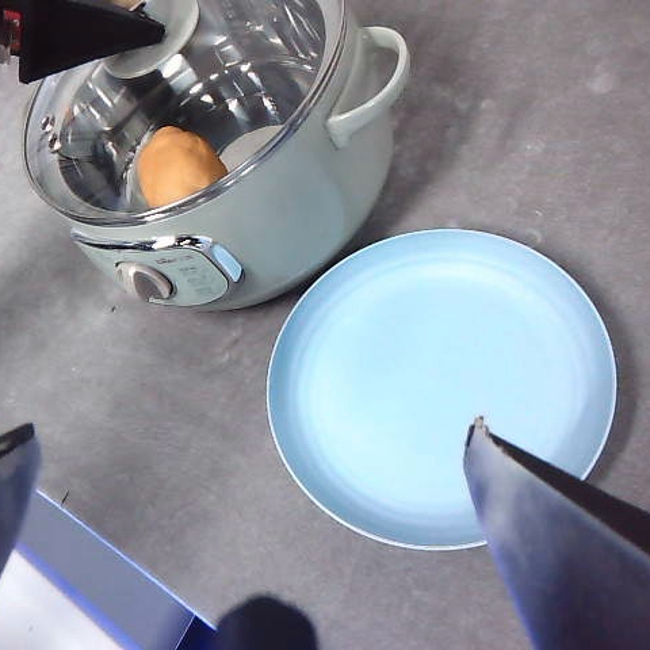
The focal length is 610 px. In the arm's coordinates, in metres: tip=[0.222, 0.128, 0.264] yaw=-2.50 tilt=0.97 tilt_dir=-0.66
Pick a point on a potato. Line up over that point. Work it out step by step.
Potato: at (179, 163)
Spot straight below the gripper: (418, 598)
Error right in the picture: about -0.108 m
Error up in the picture: about 0.259 m
Picture right, in the arm's axes = (cos(yaw), sin(yaw)) = (cos(-2.50), sin(-2.50)) = (-0.801, -0.598)
Picture up, in the arm's axes = (-sin(yaw), cos(yaw)) = (0.598, -0.801)
Move = error right * picture right + error up * picture up = -0.108 * (-0.801, -0.598) + 0.259 * (0.598, -0.801) = (0.241, -0.143) m
Goal = tip + move = (0.222, 0.128) + (0.241, -0.143) = (0.463, -0.015) m
Distance to move = sqrt(0.241^2 + (-0.143)^2) = 0.280 m
Lined up before moving (within 0.02 m)? 0.280 >= 0.02, so no
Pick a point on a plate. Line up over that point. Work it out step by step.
Plate: at (442, 385)
Spot straight below the gripper: (418, 598)
Error right in the picture: about 0.032 m
Error up in the picture: about 0.118 m
Picture right, in the arm's axes = (cos(yaw), sin(yaw)) = (cos(-2.50), sin(-2.50)) = (-0.801, -0.598)
Picture up, in the arm's axes = (-sin(yaw), cos(yaw)) = (0.598, -0.801)
Move = error right * picture right + error up * picture up = 0.032 * (-0.801, -0.598) + 0.118 * (0.598, -0.801) = (0.045, -0.114) m
Goal = tip + move = (0.222, 0.128) + (0.045, -0.114) = (0.267, 0.014) m
Distance to move = sqrt(0.045^2 + (-0.114)^2) = 0.123 m
Lined up before moving (within 0.02 m)? 0.123 >= 0.02, so no
